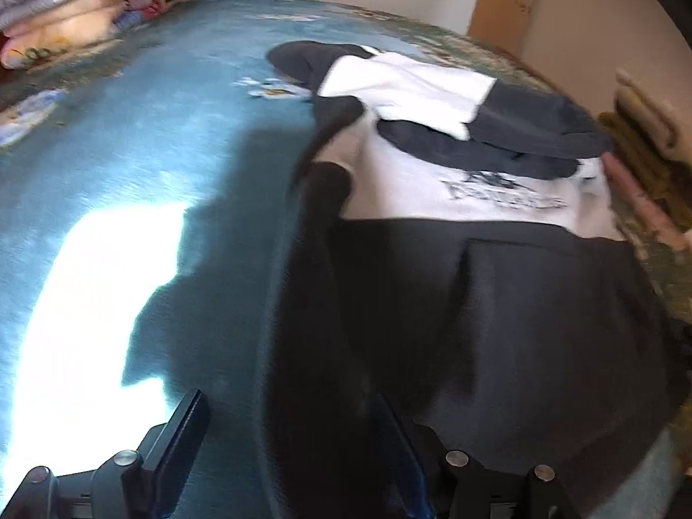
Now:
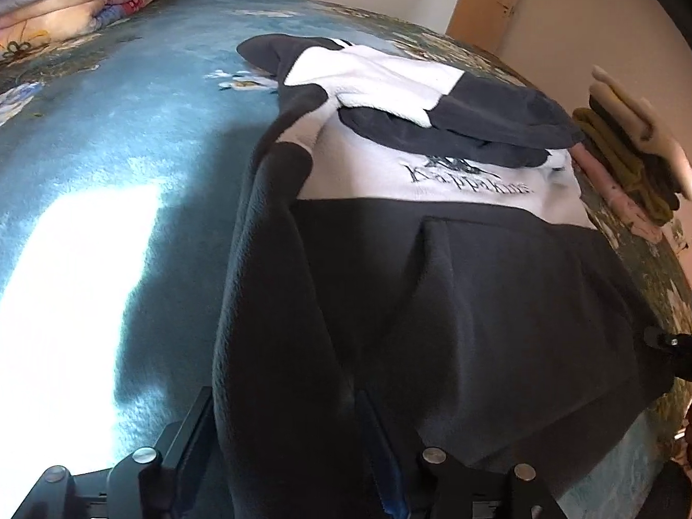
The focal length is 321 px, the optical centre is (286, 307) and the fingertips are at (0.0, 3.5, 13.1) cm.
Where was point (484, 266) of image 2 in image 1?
[524, 289]
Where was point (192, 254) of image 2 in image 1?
[227, 275]
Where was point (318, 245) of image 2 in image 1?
[362, 269]
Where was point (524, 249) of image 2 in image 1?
[559, 268]
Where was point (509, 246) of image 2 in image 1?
[545, 266]
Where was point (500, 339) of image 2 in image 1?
[539, 364]
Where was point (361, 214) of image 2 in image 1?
[404, 237]
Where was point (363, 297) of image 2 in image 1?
[408, 325]
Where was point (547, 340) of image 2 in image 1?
[582, 363]
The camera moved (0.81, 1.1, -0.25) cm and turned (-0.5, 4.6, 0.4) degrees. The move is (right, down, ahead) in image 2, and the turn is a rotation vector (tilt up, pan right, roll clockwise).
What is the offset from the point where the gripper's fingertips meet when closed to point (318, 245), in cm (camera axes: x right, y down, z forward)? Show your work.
Match in image 1: (362, 269)
Lens distortion: small
Corrected for the turn = (362, 269) rotated by (0.5, -4.6, -0.4) degrees = (335, 266)
Shift in y = 266 - 245 = 21 px
Pixels from centre = 266 - 307 = -41 px
Depth = (focal length * move down - pixels from centre * move ahead) / shift = (321 * 1.1 - (-41) * (-0.25)) / 21 = (353.1 - 10.25) / 21 = 342.85 / 21 = 16.3 cm
Right of the camera = (x - centre x) * depth / focal length = (318 - 286) * 16.3 / 321 = 1.6 cm
Down from the camera = (y - centre y) * depth / focal length = (245 - 307) * 16.3 / 321 = -3.1 cm
Offset = (right, down, depth) - fingertips = (1.6, -3.1, 16.3) - (0.0, 3.5, 13.1) = (1.6, -6.6, 3.2) cm
Is that point where the fingertips would close? no
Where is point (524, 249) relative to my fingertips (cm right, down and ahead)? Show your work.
Match in image 1: (559, 268)
Lens distortion: too large to triangulate
Depth: about 17.6 cm
Right of the camera: about 16.6 cm
Down from the camera: about -4.1 cm
Offset = (right, down, depth) - fingertips = (16.6, -4.1, 17.6) - (0.0, 3.5, 13.1) = (16.6, -7.6, 4.5) cm
Is that point where the fingertips would close? no
